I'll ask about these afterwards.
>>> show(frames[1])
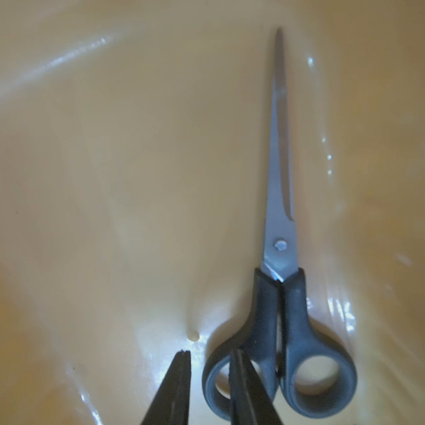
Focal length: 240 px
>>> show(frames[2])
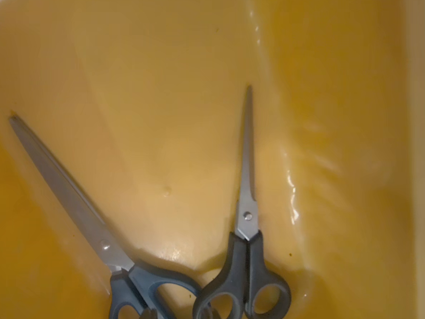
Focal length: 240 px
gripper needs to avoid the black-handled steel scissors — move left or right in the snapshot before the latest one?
left

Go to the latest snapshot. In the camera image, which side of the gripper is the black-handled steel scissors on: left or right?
left

